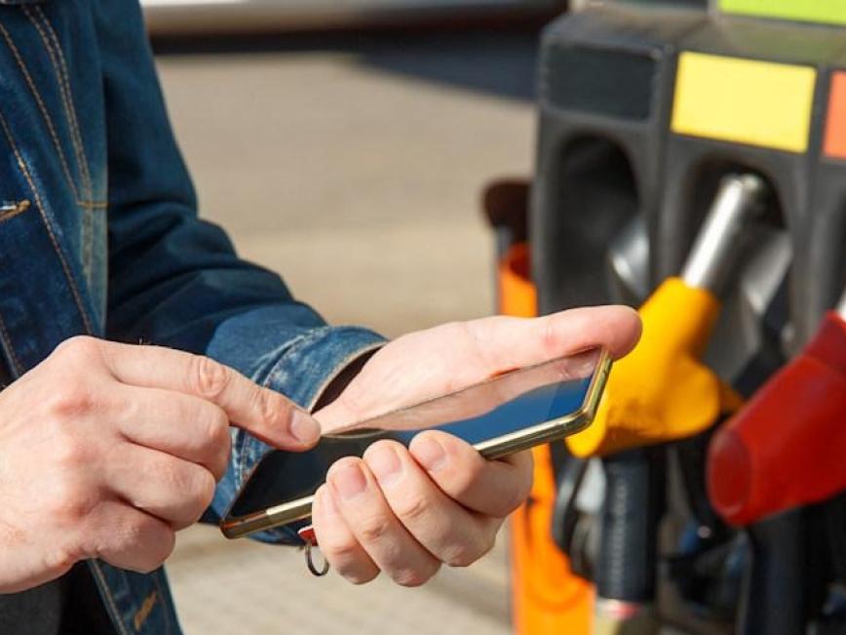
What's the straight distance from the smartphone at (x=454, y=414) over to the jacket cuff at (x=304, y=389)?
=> Around 0.100 m.
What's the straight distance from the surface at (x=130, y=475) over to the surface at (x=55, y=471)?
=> Around 0.025 m.
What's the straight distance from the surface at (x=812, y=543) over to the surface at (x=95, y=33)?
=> Around 0.398 m.
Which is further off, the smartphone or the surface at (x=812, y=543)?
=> The surface at (x=812, y=543), by depth.
